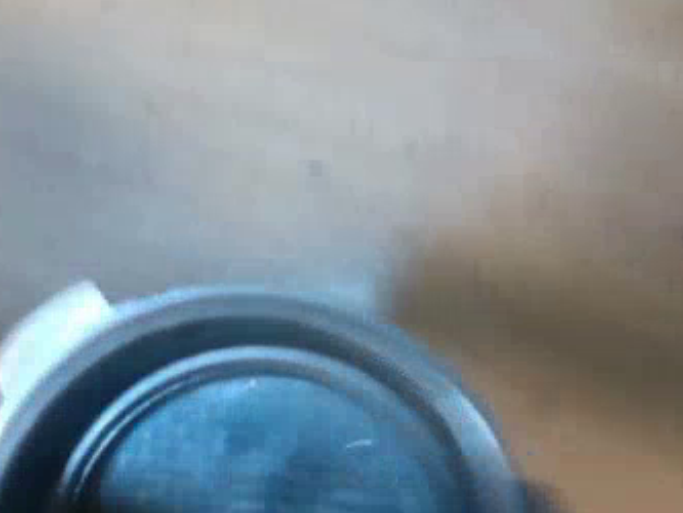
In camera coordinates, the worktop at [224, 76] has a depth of thirty centimetres.
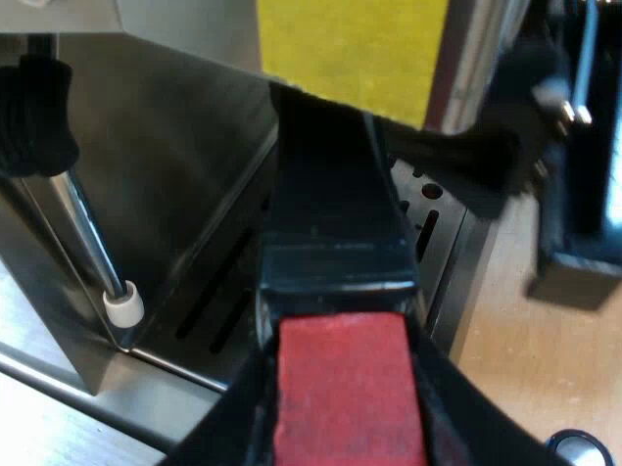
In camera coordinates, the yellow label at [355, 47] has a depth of eight centimetres.
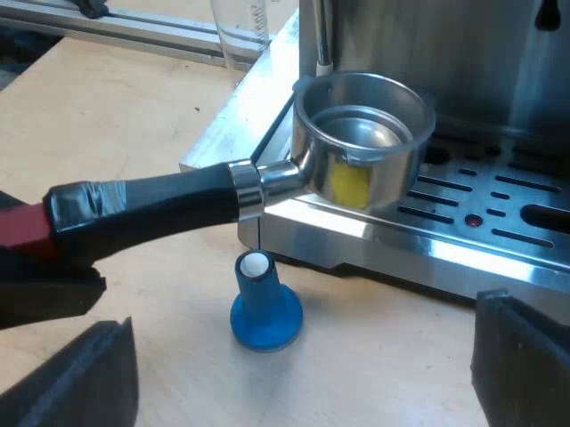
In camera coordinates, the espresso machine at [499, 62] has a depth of thirty-seven centimetres.
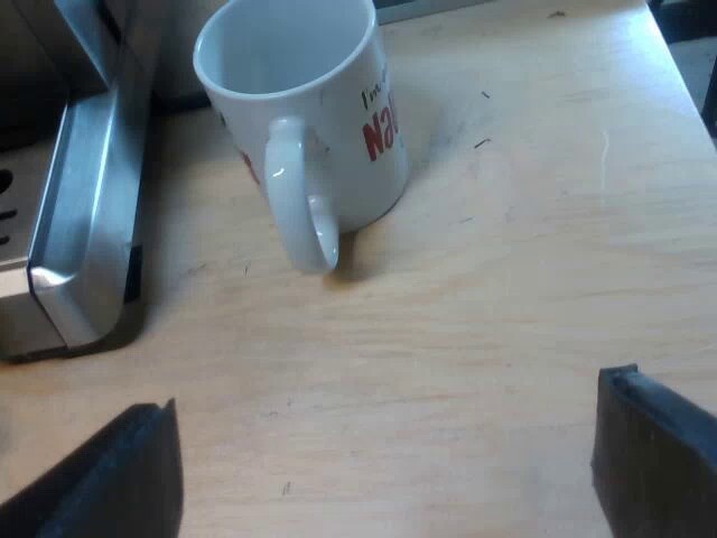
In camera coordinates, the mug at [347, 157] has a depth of thirty-one centimetres.
